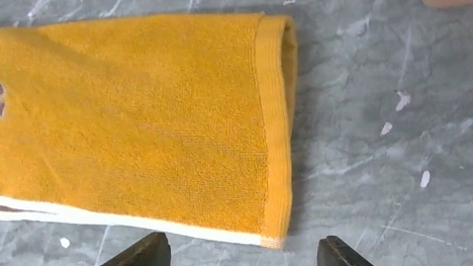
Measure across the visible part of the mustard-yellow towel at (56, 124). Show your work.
Real size ≈ 12.3 cm
Opposite edges: (53, 221), (61, 25)
Size in pixels = √((61 − 53)² + (221 − 25)²) = 196 px
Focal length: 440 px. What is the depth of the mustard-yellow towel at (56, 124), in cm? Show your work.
Depth = focal length × real size / size in pixels = 440 × 12.3 / 196 = 27.6 cm
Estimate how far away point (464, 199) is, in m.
0.214
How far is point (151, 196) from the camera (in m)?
0.261
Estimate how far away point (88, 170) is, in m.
0.269
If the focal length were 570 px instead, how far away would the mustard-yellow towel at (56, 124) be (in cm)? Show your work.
Depth = focal length × real size / size in pixels = 570 × 12.3 / 196 = 35.8 cm
